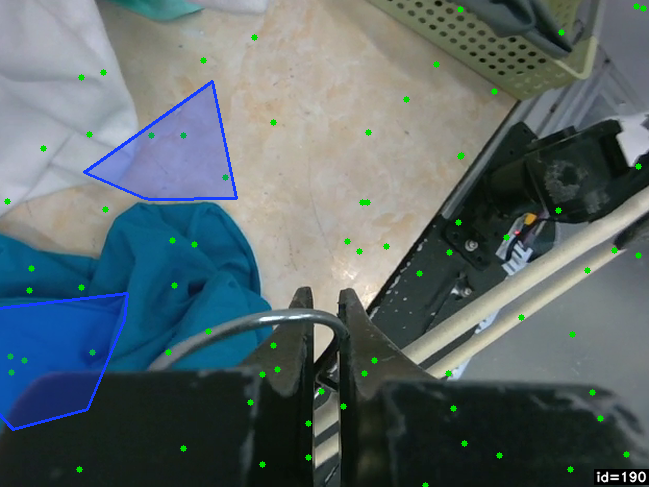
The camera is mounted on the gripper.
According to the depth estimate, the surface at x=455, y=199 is 47.5 cm from the camera.
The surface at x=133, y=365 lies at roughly 26.8 cm from the camera.
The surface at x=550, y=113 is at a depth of 54.8 cm.
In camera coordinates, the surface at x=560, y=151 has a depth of 36.0 cm.
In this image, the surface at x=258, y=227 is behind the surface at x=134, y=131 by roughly 10.6 cm.
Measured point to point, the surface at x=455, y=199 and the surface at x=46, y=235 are 40.9 cm apart.
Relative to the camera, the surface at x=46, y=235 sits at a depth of 32.8 cm.
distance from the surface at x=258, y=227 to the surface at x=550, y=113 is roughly 43.4 cm
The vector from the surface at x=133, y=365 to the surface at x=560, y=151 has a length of 38.6 cm.
